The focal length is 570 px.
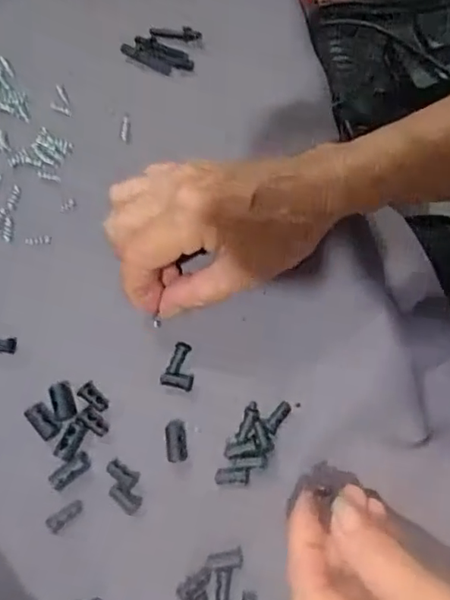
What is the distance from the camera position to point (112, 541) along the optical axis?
10.93 inches

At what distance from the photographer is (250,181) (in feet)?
0.895

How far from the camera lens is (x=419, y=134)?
288mm

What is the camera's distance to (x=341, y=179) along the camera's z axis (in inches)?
10.92

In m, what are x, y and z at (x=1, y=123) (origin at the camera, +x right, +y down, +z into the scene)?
(-0.131, -0.105, 0.367)

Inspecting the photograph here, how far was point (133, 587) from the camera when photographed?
26.8 centimetres

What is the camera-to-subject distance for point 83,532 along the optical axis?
0.918ft

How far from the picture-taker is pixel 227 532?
27.6cm

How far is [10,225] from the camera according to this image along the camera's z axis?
0.348 m

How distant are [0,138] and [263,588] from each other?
294mm

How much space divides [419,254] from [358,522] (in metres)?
0.246

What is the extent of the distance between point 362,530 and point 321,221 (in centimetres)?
14.6

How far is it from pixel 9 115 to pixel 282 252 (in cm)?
20.2

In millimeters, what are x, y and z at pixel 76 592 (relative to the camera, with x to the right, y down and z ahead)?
(-67, 137, 271)

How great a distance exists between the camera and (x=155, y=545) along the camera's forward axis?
0.902 ft

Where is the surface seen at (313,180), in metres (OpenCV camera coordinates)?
(0.046, -0.058, 0.277)
